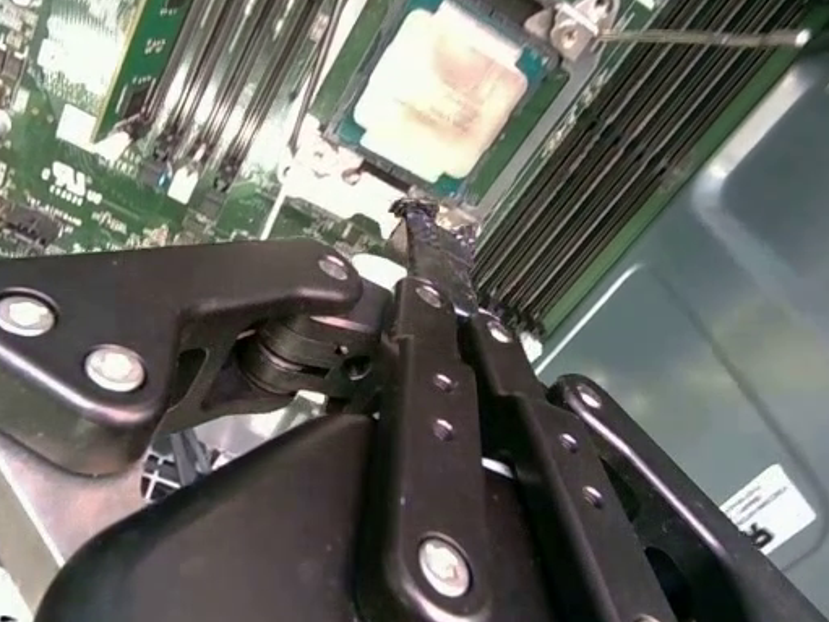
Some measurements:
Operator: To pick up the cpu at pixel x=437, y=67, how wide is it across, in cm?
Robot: 4.7
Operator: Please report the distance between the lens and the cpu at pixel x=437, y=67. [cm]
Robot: 19.2
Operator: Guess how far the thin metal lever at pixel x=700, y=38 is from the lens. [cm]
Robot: 15.0
